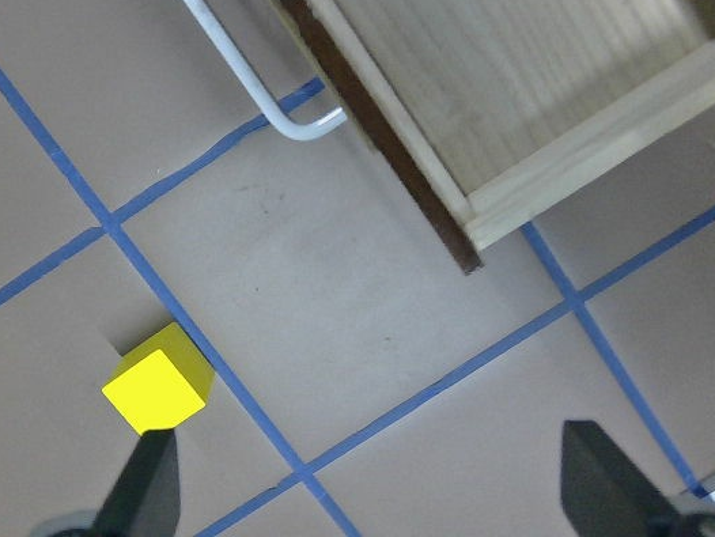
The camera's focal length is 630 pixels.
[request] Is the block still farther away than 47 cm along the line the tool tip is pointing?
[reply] No
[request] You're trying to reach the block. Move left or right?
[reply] Left
